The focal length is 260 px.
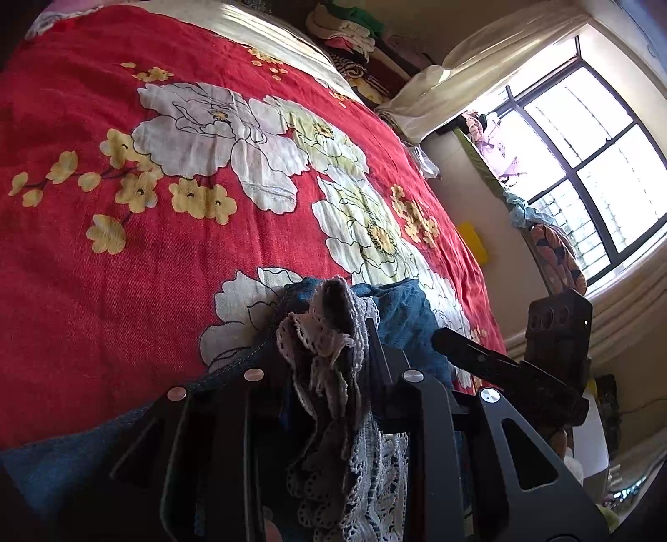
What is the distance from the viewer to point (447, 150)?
161.5 cm

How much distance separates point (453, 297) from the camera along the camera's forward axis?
318 mm

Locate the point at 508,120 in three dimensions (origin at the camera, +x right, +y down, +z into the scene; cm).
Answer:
(170.4, -141.4, 175.4)

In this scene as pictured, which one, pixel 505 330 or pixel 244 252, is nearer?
pixel 244 252

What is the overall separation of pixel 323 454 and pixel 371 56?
180.0cm

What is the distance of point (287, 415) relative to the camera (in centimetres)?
6.3

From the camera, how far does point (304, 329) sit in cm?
8.4

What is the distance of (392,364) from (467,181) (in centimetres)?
179.9

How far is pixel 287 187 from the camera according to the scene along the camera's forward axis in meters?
0.188

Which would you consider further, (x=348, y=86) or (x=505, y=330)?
(x=505, y=330)

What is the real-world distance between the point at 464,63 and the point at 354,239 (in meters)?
1.859

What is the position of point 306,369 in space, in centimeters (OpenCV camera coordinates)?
(-0.9, 3.4, 7.9)

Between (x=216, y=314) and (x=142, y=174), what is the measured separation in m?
0.090

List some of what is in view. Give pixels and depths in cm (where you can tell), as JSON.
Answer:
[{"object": "window", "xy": [584, 166]}, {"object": "bunched lace hem", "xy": [321, 346]}, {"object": "bedspread", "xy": [166, 271], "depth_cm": 10.2}]

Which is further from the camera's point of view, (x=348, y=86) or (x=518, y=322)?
(x=518, y=322)

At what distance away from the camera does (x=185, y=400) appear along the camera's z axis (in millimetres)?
62

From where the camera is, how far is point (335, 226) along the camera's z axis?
0.208 m

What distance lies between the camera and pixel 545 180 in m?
1.577
